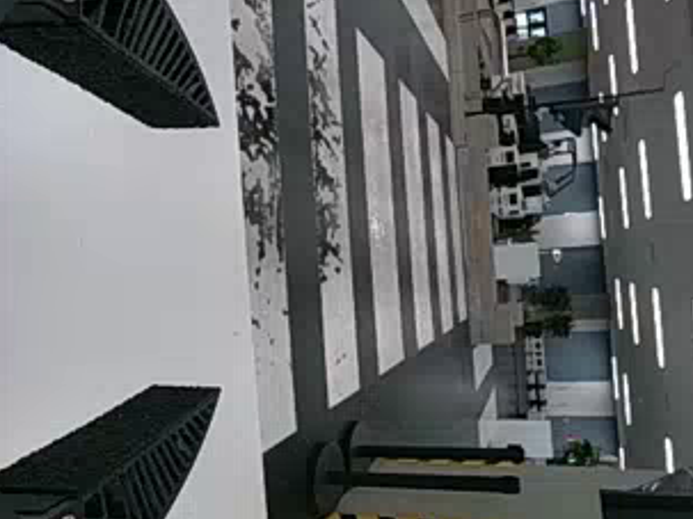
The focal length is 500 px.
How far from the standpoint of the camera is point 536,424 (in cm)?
674.2

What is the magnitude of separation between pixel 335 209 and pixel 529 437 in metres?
5.586

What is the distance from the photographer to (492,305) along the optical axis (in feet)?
23.574

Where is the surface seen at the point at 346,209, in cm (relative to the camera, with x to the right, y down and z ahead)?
(0.7, -28.6, 283.6)

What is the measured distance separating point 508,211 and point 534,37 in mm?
7599

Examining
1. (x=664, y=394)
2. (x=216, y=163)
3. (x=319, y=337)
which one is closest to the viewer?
(x=216, y=163)

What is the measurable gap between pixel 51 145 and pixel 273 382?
173.6cm

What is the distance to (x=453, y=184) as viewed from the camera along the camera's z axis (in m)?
6.071

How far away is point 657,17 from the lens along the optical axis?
6.007 m

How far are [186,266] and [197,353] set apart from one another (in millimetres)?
86

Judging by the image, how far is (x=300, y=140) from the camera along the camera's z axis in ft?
7.815

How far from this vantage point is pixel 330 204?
264.1 centimetres

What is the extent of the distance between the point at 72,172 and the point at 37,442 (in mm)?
193

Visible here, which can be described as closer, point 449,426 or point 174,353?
point 174,353

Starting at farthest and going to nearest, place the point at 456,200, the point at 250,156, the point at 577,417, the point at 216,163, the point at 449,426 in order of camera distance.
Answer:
the point at 577,417 > the point at 456,200 > the point at 449,426 > the point at 250,156 > the point at 216,163

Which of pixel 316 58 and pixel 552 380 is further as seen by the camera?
pixel 552 380

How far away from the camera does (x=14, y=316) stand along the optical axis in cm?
34.8

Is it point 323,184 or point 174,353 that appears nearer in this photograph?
point 174,353

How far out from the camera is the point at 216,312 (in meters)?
0.534

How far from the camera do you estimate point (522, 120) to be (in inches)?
357.55

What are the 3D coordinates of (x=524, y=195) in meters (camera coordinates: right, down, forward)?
(3.374, -1.211, 9.084)

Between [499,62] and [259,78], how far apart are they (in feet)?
29.222

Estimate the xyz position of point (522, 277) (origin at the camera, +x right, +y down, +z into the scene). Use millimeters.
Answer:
(3072, 320, 8399)
